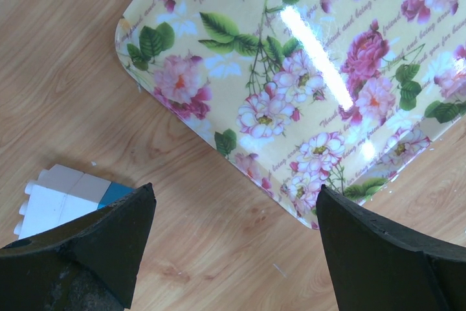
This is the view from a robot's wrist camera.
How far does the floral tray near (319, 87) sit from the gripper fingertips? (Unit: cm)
10.1 cm

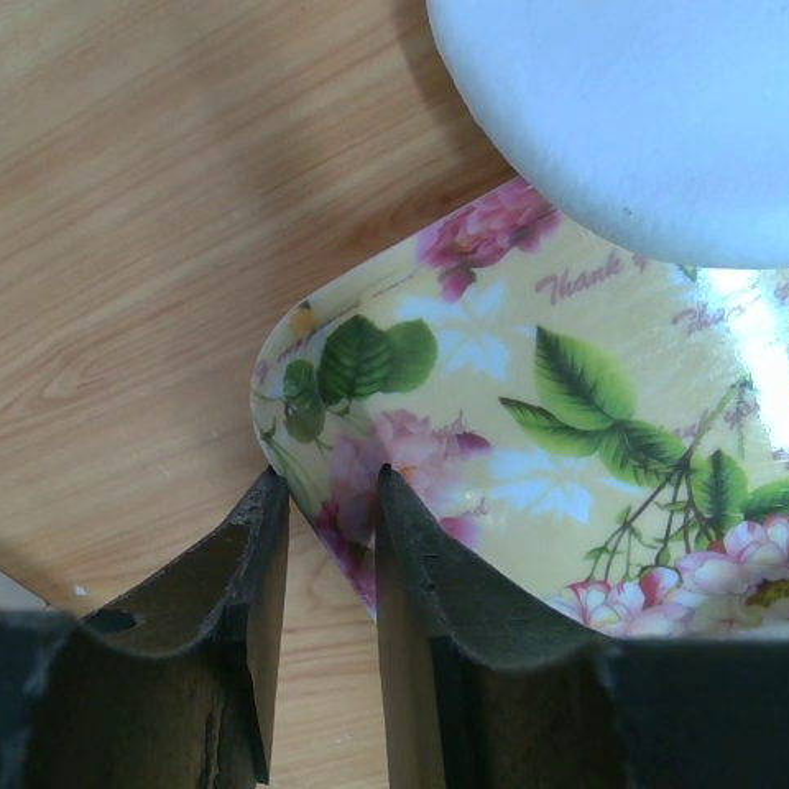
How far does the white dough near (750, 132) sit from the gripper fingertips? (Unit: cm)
9.5 cm

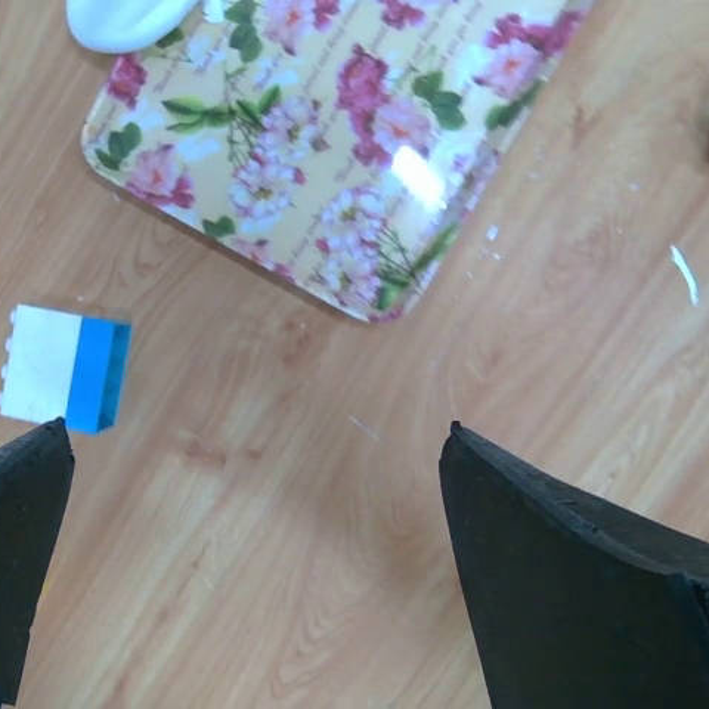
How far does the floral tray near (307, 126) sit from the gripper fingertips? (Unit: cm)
26.2 cm

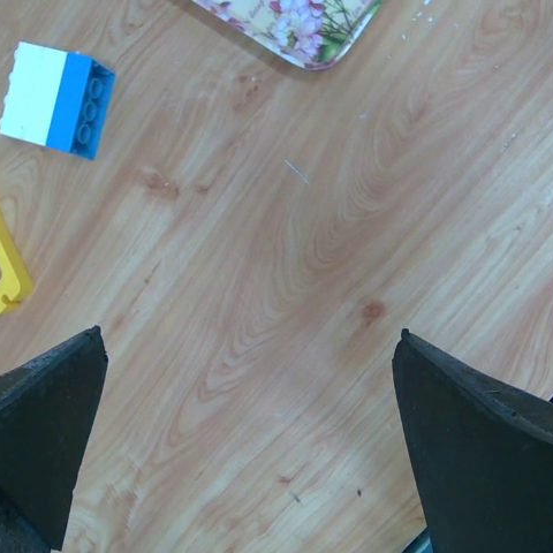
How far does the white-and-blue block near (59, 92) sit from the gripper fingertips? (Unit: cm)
26.4 cm

